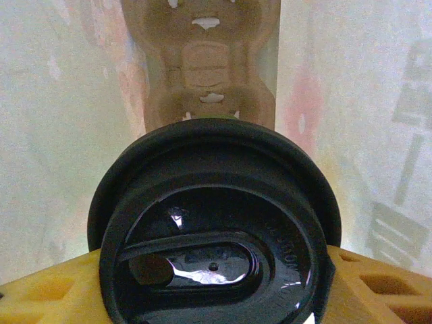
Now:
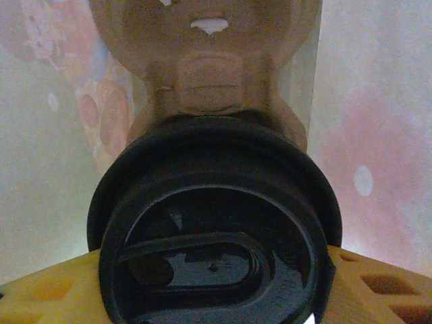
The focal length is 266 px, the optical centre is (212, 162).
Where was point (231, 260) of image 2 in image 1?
moved
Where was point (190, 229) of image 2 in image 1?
moved
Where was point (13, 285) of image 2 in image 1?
on the gripper
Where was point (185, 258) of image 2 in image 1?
moved
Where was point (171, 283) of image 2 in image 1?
moved
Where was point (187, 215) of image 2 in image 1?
moved
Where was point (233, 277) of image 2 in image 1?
moved
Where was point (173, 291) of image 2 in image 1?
moved
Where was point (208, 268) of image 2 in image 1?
moved
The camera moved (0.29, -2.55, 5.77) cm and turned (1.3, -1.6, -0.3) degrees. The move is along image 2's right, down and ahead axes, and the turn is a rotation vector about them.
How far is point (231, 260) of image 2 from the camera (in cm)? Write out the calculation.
In image 1: it moved, so can't triangulate
Estimated depth ≈ 7.9 cm
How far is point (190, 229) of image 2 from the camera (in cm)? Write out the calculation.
In image 1: it moved, so can't triangulate
Estimated depth ≈ 7.5 cm
